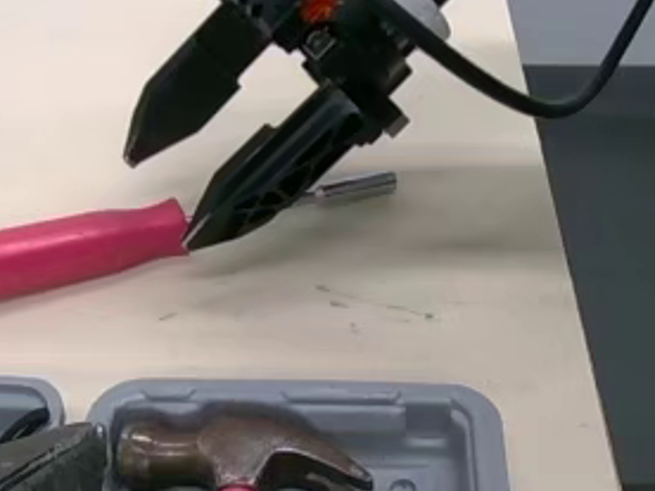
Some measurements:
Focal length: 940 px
> In the actual world, the screwdriver seen at (65, 240) is how far from the surface at (84, 380)? No need to be exact. Say it as you would aloud.
fifty-six millimetres
> Which is closer to where the photo was taken from, the screwdriver seen at (65, 240) or the surface at (141, 179)?
the screwdriver seen at (65, 240)
> In this picture, how far from the camera is the surface at (84, 380)? No need to be exact. Say it as you would aloud.
three hundred eight millimetres
> Can you see whether the surface at (537, 314) or the surface at (573, 432) is farther from the camera?
the surface at (537, 314)
> Tell me the distance between the surface at (371, 321) and the surface at (340, 349). No need to be exact. Say it as you would aloud.
eighteen millimetres
> Give me the depth of the surface at (371, 321). No need to be exact. Say it as you would aloud.
three hundred twenty-eight millimetres
